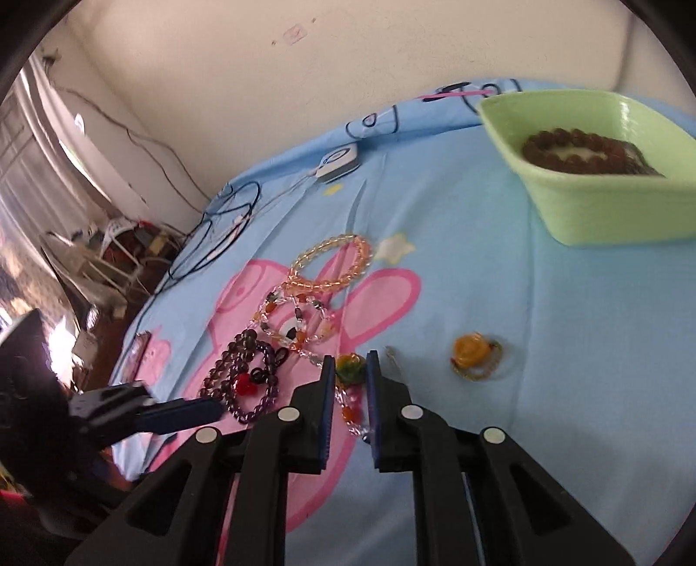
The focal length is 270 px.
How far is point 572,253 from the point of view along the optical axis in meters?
0.105

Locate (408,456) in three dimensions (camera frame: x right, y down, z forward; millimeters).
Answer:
(16, 44, 64)

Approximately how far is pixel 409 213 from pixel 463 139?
0.416ft

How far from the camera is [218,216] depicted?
522mm

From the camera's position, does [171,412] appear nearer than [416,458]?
No

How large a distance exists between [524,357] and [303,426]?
9.2 cm

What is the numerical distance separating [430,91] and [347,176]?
0.159 m

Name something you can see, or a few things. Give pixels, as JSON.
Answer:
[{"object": "mixed-colour bead chain", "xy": [296, 322]}, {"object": "yellow bead bracelet", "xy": [335, 266]}, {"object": "cable", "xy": [295, 184]}, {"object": "light green tray", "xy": [608, 218]}, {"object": "small ring", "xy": [471, 355]}, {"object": "brown bead bracelet", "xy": [578, 150]}]

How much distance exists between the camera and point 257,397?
0.157 m

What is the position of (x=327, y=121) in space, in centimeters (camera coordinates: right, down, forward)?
(-3.5, -27.2, 34.8)

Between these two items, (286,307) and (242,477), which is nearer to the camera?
(242,477)

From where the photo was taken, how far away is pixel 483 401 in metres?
0.094

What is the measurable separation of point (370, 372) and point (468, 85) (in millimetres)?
303

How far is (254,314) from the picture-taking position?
21.4 cm

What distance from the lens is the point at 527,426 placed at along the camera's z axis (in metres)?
0.078

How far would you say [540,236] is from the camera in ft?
0.402

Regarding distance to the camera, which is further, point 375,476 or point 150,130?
point 150,130

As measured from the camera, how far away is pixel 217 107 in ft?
1.248
